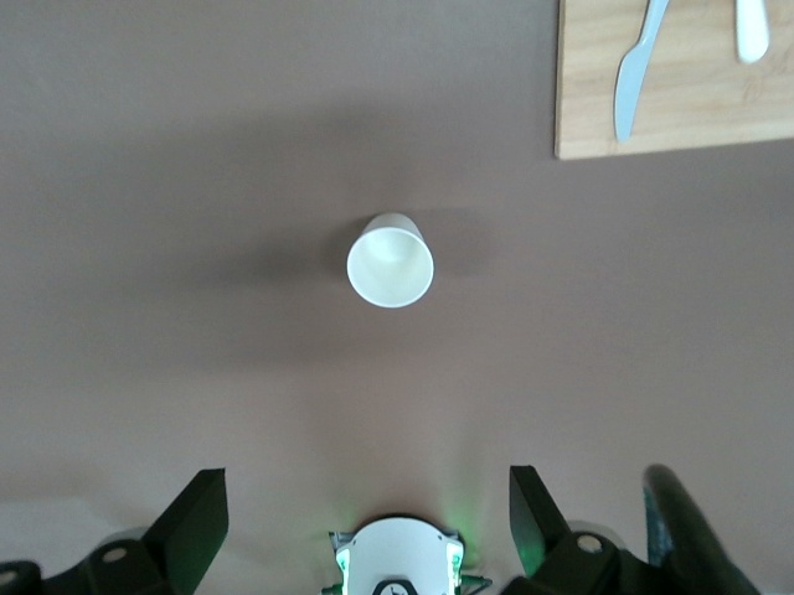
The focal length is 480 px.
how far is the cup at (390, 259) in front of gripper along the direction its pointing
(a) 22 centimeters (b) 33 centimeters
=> b
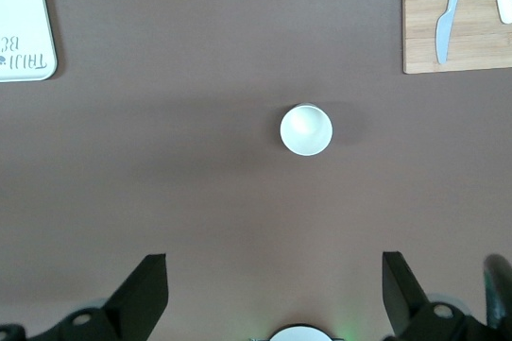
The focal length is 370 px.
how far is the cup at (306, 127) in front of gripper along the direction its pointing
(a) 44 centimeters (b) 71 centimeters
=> a
